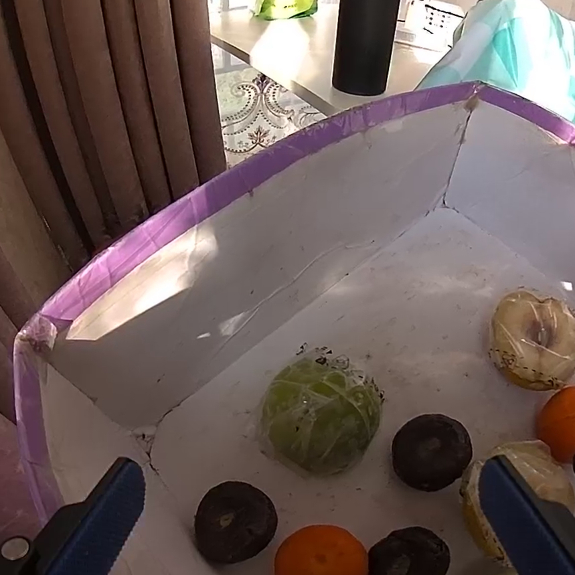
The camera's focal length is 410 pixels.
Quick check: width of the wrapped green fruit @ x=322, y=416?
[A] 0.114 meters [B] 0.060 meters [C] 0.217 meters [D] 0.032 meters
[B] 0.060 meters
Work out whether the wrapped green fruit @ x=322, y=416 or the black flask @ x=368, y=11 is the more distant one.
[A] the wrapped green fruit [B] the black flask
[B] the black flask
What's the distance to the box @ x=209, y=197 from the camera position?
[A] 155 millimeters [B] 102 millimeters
[A] 155 millimeters
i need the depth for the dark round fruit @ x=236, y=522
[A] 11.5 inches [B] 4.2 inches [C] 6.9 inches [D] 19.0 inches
[C] 6.9 inches
